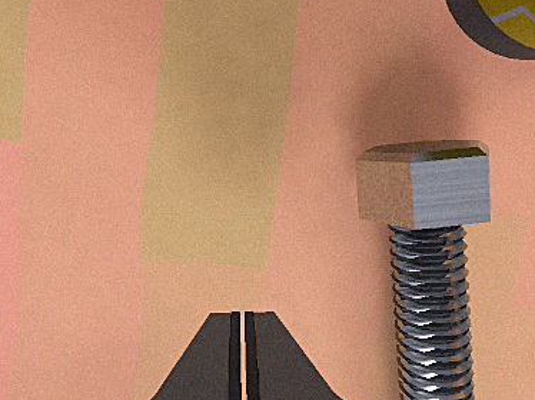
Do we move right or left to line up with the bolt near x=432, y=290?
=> right
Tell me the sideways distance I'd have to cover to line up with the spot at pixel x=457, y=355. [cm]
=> right 5.7
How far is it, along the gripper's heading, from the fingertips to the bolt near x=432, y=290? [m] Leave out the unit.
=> 0.015
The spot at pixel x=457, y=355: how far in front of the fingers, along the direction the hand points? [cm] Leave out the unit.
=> 1.5
